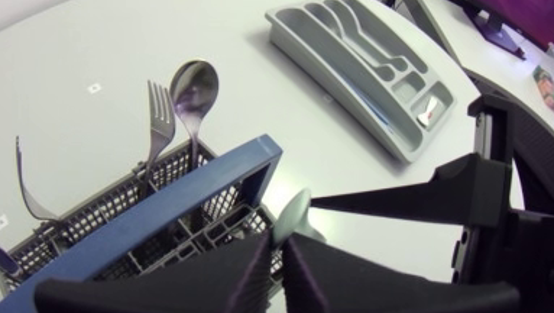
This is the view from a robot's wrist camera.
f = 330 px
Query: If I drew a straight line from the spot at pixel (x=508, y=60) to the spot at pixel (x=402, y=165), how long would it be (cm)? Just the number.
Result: 100.2
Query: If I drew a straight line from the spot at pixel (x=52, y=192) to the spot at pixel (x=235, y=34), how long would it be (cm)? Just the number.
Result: 41.3
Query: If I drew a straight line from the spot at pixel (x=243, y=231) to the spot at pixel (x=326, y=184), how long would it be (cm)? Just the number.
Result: 22.0
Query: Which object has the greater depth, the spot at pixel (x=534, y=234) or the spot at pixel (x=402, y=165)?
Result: spot at pixel (x=402, y=165)
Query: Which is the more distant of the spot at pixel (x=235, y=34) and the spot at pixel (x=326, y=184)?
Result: spot at pixel (x=235, y=34)
